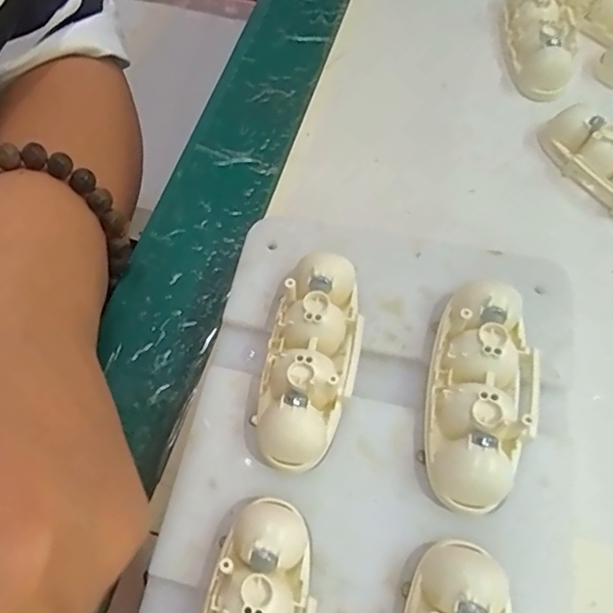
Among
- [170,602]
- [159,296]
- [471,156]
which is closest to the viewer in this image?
[170,602]

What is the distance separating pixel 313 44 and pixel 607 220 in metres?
0.142

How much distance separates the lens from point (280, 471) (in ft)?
0.485

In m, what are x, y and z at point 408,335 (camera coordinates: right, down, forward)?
(0.029, 0.009, 0.169)

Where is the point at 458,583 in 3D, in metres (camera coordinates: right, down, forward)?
(0.033, 0.062, 0.126)

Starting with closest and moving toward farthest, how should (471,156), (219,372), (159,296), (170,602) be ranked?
(170,602)
(219,372)
(159,296)
(471,156)

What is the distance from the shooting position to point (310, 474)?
0.148m

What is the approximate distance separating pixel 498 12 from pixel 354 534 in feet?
0.782

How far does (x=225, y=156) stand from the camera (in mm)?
225

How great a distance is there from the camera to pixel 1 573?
3.27 inches

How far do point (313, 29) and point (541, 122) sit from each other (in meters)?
0.107

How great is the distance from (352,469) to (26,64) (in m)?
0.219

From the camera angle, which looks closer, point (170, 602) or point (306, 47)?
point (170, 602)

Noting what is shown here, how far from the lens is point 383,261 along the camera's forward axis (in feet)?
0.591

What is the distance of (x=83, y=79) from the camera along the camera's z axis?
247 mm

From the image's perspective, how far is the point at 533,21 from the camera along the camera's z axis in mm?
249

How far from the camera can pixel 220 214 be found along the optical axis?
0.697 ft

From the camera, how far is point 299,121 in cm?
23.2

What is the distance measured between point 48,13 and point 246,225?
0.127 metres

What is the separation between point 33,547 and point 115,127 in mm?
217

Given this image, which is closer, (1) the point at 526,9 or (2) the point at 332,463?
(2) the point at 332,463

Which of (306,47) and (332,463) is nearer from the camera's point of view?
(332,463)

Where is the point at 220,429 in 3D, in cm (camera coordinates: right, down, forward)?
(-2.4, 3.4, 15.1)
